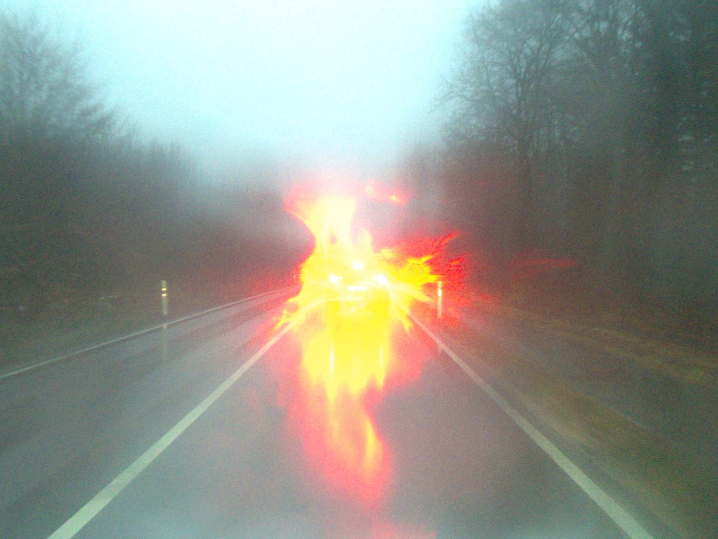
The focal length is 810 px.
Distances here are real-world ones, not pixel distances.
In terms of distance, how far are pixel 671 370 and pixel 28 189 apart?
2787cm

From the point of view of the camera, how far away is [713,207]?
22.1 metres

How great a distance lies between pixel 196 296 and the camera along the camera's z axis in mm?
24594

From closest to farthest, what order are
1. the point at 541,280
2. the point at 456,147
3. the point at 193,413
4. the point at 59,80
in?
the point at 193,413 < the point at 59,80 < the point at 541,280 < the point at 456,147

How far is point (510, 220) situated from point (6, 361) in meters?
33.8

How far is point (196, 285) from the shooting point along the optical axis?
24708mm

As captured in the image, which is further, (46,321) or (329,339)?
(46,321)

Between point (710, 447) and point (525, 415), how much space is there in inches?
68.6

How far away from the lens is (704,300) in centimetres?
2332

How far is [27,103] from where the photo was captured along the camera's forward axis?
99.1ft

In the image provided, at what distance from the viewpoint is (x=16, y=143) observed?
3191 cm

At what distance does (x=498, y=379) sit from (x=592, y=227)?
24444mm

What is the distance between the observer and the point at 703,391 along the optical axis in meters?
11.8

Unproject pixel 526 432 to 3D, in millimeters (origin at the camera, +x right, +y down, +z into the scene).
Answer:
(1563, 1448, 7539)

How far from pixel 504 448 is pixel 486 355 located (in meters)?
7.44

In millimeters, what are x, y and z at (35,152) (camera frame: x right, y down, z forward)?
(-13222, -4546, 33413)

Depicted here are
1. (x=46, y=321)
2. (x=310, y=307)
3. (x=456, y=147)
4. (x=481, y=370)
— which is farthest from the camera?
(x=456, y=147)

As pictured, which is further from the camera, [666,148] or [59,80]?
[59,80]

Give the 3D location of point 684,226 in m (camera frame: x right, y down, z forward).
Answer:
(10.00, -1.25, 24.67)

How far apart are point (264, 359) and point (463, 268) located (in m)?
11.8

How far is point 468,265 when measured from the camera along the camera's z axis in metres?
24.1

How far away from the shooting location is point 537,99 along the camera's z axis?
2430cm

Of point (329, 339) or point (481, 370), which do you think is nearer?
point (481, 370)
